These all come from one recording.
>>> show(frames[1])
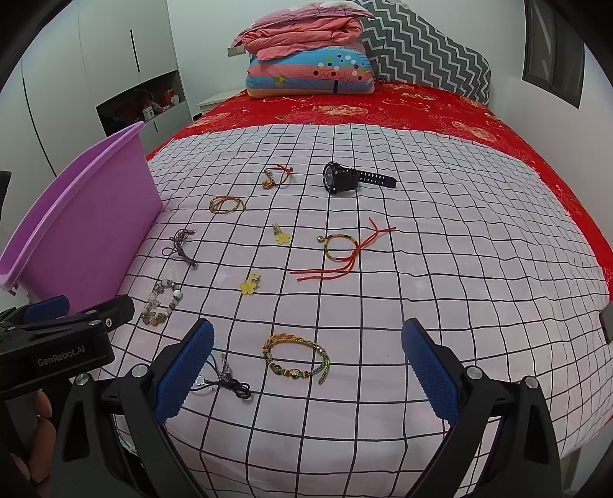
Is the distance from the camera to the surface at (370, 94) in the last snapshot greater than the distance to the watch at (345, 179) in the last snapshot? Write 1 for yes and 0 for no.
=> 1
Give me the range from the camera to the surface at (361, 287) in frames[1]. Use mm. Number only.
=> 272
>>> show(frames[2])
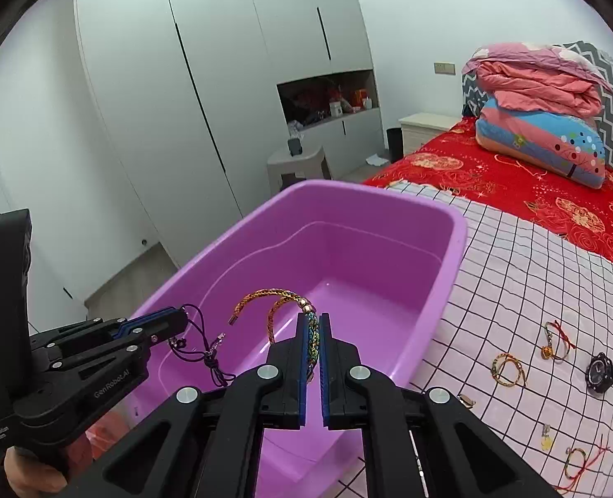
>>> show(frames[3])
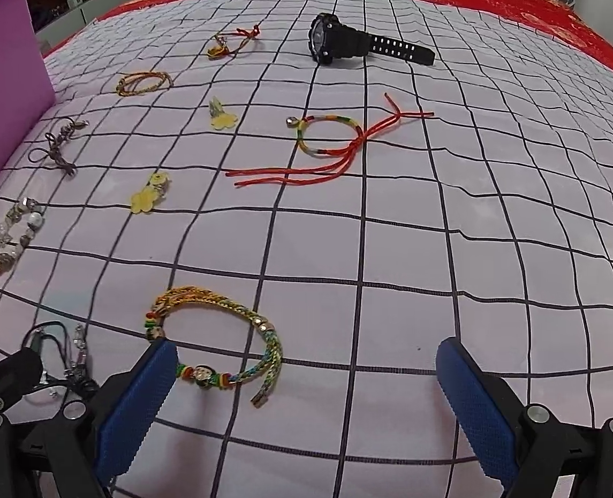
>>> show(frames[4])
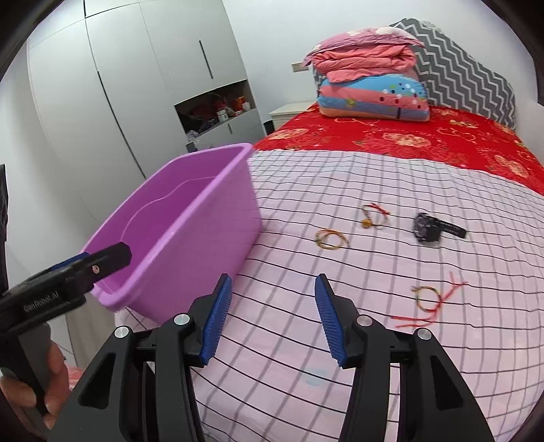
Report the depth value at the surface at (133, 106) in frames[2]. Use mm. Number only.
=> 909
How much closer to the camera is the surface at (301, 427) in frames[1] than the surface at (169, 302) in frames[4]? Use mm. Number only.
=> 60
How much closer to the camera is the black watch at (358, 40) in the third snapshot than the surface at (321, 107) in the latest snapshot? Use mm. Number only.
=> 756
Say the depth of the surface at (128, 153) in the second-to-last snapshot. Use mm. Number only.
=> 222
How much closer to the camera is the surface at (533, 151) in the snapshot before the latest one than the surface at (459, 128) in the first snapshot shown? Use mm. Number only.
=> 457
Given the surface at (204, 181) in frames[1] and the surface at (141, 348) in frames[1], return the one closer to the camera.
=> surface at (141, 348) in frames[1]
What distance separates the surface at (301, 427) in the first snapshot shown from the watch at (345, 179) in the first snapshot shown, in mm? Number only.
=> 355
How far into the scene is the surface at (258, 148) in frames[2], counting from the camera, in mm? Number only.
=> 1484
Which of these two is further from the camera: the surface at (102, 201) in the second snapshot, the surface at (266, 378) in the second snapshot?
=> surface at (102, 201) in the second snapshot
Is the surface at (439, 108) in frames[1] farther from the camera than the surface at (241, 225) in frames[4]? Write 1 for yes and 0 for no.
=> 1
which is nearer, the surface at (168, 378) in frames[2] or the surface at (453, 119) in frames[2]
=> surface at (168, 378) in frames[2]
